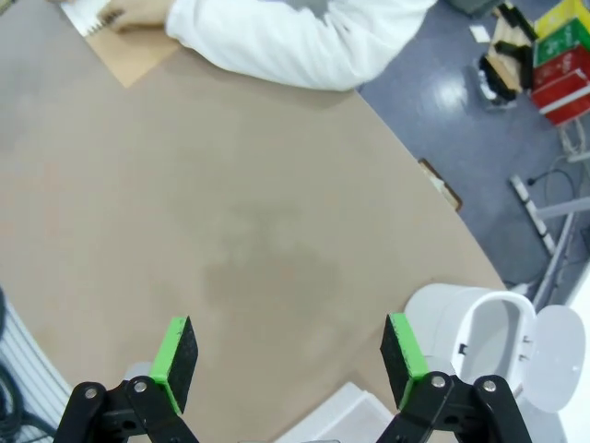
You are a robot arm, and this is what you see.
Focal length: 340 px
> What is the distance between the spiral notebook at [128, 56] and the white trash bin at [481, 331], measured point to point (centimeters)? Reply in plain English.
The white trash bin at [481, 331] lies at a distance from the spiral notebook at [128, 56] of about 64.7 centimetres.
